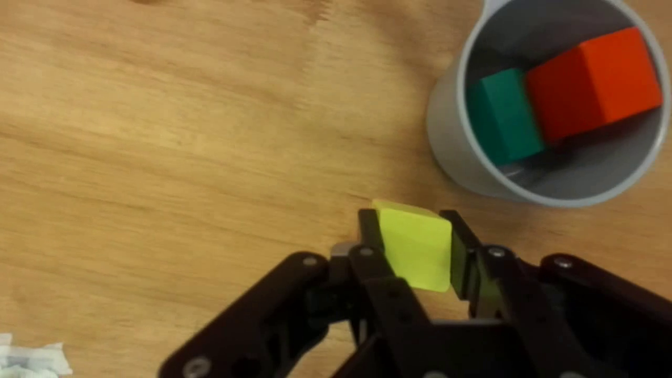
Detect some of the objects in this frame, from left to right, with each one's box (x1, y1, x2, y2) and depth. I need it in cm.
1. green block: [373, 200, 452, 292]; 15.1 cm
2. gray plastic cup: [427, 0, 672, 207]; 17.5 cm
3. green block: [466, 69, 544, 165]; 17.4 cm
4. red block: [526, 27, 663, 145]; 14.5 cm

